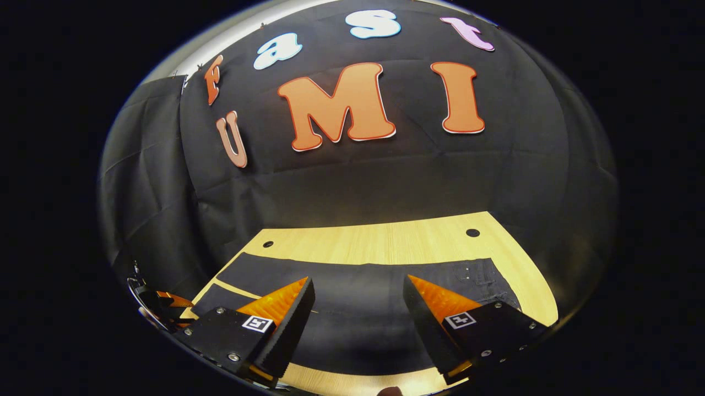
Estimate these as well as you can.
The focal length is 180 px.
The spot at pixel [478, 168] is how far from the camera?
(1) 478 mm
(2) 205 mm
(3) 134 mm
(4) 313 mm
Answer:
1
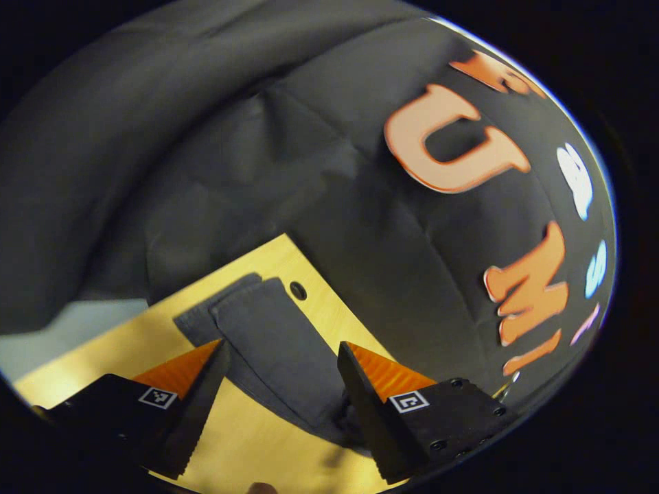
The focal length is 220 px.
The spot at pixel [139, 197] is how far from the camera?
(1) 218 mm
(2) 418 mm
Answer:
2
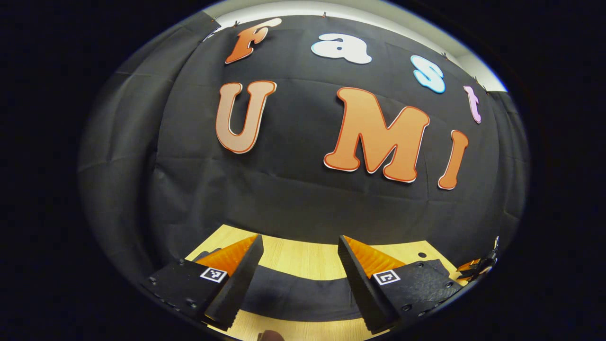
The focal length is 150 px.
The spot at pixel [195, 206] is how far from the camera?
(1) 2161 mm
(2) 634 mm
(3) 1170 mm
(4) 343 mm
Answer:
2
